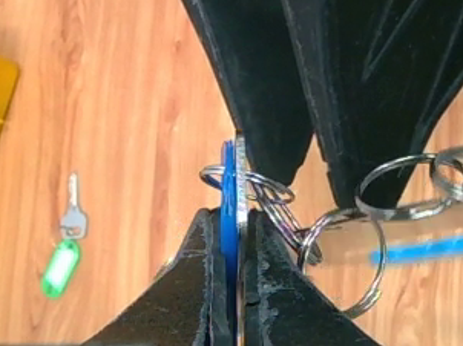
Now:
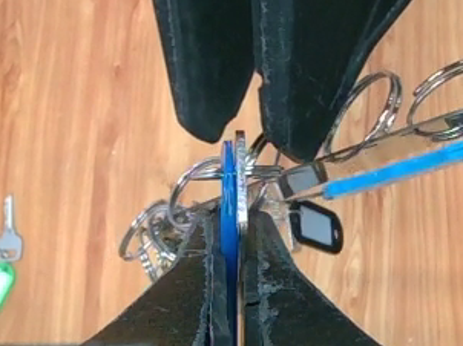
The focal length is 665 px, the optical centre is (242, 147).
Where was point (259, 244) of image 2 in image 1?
on the gripper
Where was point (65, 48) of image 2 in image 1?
[126, 24]
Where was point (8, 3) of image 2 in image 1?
out of view
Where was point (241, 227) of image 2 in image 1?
on the gripper
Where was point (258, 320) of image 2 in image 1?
on the gripper
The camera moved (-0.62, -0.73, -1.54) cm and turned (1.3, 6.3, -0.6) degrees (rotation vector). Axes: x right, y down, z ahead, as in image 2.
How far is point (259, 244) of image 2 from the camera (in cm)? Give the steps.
Same point in image 1: it moves with the camera, so can't triangulate
Depth by eye ≈ 12.4 cm
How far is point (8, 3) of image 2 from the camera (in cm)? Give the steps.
Same point in image 1: out of view, so can't triangulate
Depth by eye ≈ 55.9 cm
